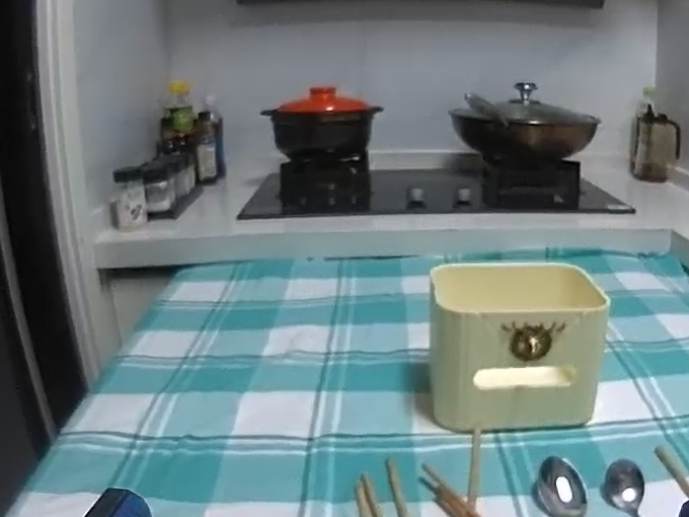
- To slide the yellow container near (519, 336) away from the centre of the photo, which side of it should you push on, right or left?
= left
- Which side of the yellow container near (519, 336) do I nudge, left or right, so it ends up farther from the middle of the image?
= left
